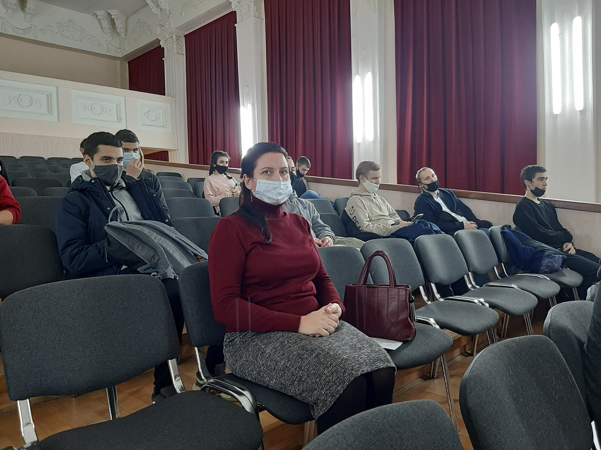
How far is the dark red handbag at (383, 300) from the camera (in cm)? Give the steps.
Opposite edges: (379, 250), (379, 338)
Physical size ≈ 38.1 cm
Size in pixels = 338 - 250 = 88 px
Focal length ≈ 470 px
Distance from the camera = focal length · physical size / size in pixels = 470 · 38.1 / 88 = 203.5 cm
